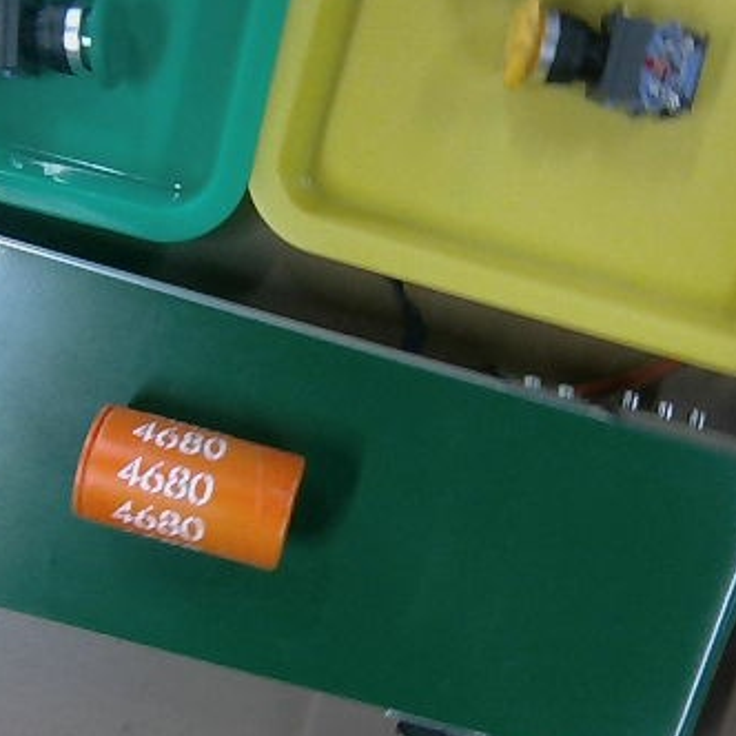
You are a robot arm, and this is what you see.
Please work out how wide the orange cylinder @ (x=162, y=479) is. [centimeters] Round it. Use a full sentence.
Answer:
A gripper closing on the orange cylinder @ (x=162, y=479) needs an opening of about 5 cm.
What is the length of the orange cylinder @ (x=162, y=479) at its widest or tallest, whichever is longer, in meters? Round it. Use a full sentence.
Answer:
In real life, the orange cylinder @ (x=162, y=479) is about 0.08 m long.
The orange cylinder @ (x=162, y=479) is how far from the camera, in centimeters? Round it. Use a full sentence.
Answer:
From where the picture was taken, the orange cylinder @ (x=162, y=479) is about 39 cm away.
